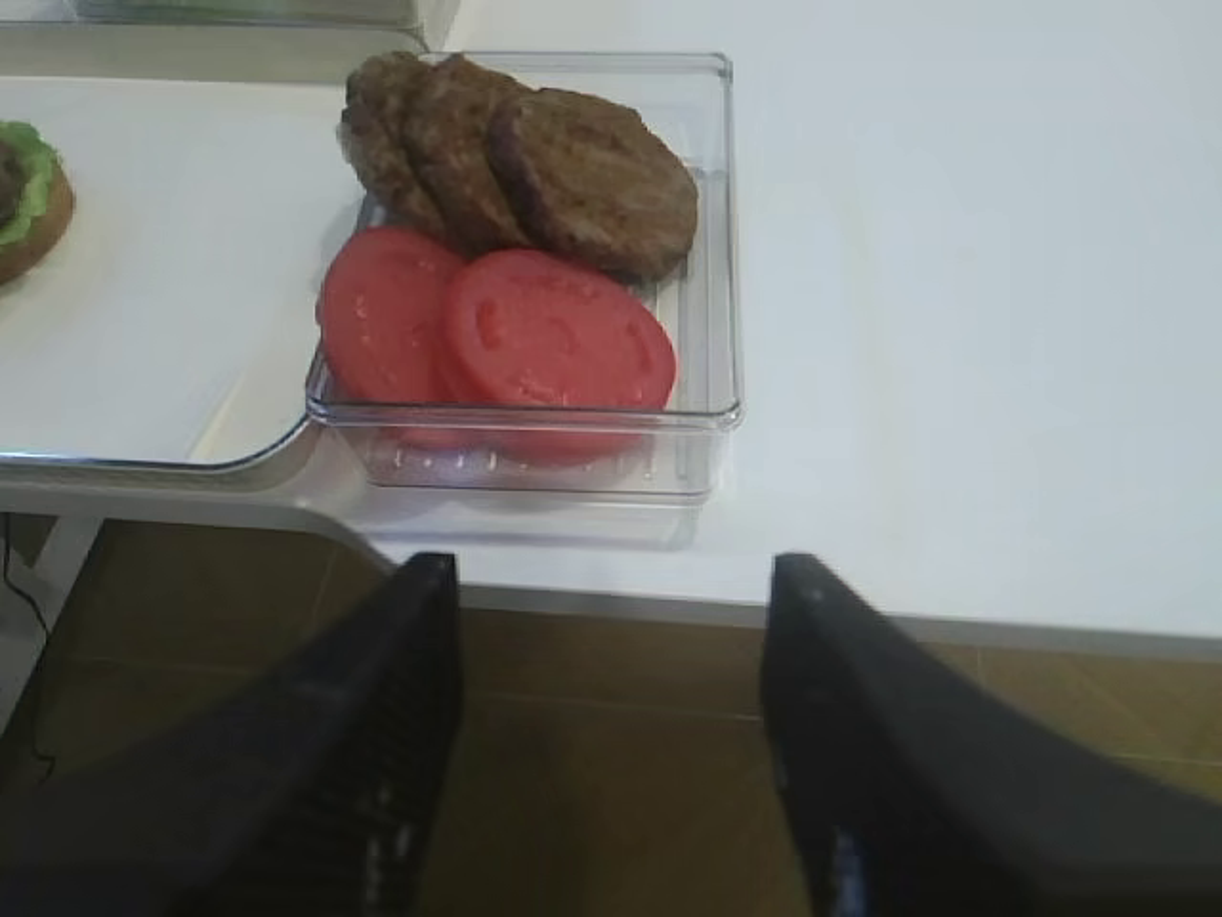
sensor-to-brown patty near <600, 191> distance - 13.9 inches
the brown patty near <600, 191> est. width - 3.5 inches
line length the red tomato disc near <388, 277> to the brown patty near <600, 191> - 3.5 inches
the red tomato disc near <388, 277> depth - 12.3 inches
